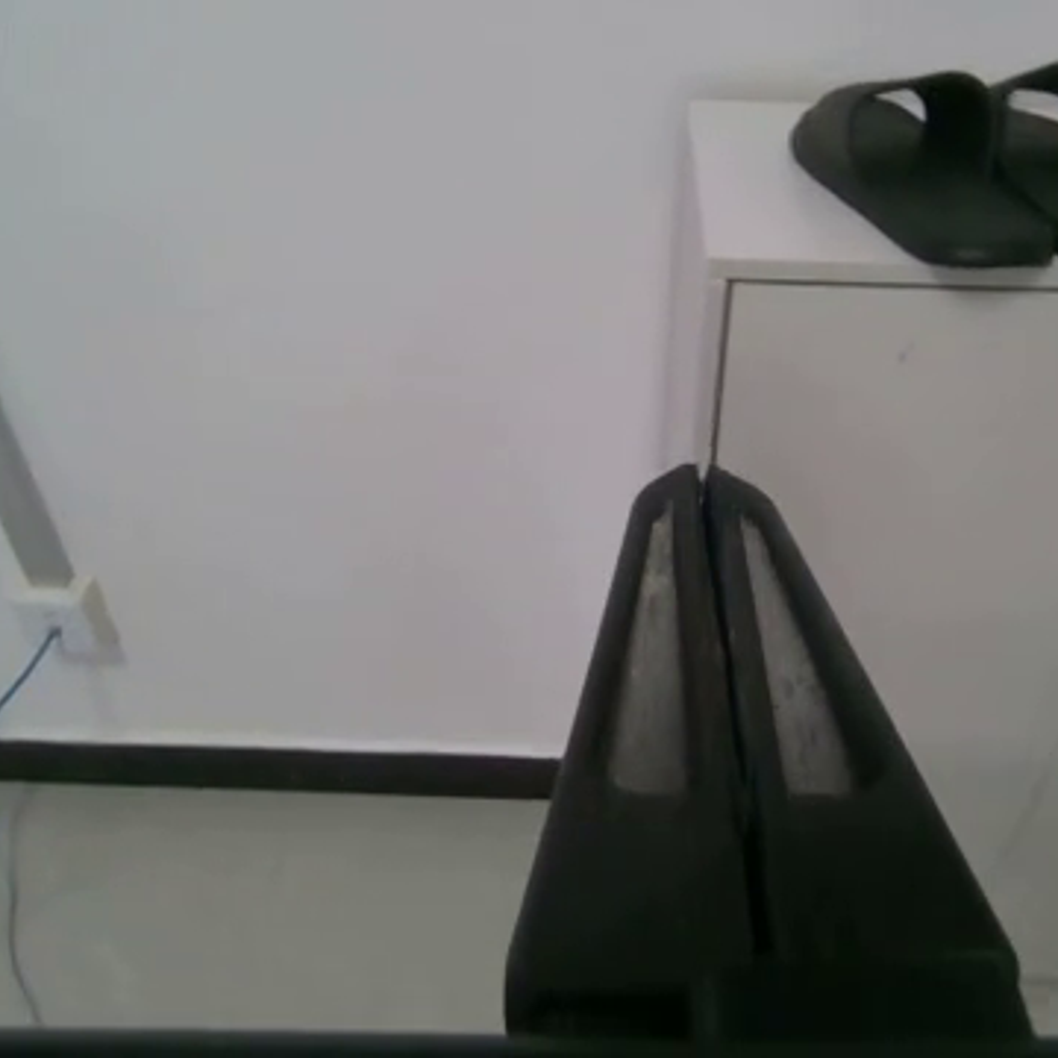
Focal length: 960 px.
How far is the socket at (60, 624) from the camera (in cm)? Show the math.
Real size ≈ 6.5 cm
Opposite edges: (27, 631), (108, 616)
Apparent size = √((108 - 27)² + (631 - 616)²) = 82 px
Depth = focal length × real size / apparent size = 960 × 6.5 / 82 = 76.1 cm
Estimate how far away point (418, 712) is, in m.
0.84
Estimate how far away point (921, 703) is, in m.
0.51
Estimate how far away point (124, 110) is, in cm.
54.4
